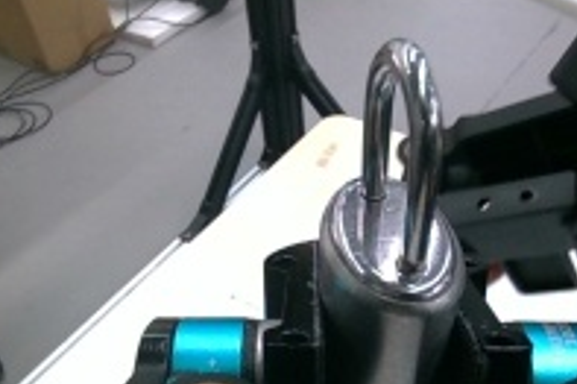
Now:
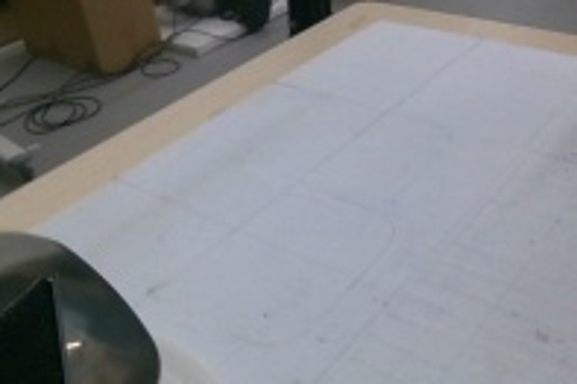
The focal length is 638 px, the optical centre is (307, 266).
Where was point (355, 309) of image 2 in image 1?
out of view
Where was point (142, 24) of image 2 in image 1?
[90, 13]
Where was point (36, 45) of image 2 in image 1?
out of view
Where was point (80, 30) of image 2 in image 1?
[22, 27]
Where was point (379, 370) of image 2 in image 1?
out of view
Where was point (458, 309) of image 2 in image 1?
out of view
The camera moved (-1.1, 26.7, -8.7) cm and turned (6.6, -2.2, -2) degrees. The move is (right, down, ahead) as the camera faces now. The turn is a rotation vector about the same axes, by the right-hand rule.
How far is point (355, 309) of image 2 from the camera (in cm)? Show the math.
Same point in image 1: out of view, so can't triangulate
Depth by eye ≈ 37.8 cm
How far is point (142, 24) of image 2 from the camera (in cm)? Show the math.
Same point in image 1: (90, 13)
Lens distortion: small
With the camera's turn undone = (90, 13) rotated by (-6.6, 2.2, 2) degrees = (132, 91)
Parallax in y = 91 - 24 = 67 px
Pixels from centre = 91 - 266 = -175 px
Depth = (focal length * move down - pixels from centre * move ahead) / parallax = (638 * 26.7 - (-175) * (-8.7)) / 67 = (17034.6 - 1522.5) / 67 = 15512.1 / 67 = 231.5 cm
